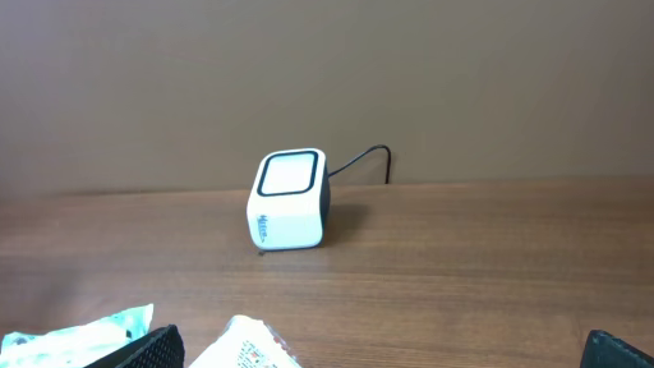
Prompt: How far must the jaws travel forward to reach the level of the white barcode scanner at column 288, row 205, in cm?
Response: 36.4

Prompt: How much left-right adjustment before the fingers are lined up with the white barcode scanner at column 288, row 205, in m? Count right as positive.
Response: -0.112

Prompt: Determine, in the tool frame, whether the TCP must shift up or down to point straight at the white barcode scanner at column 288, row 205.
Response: down

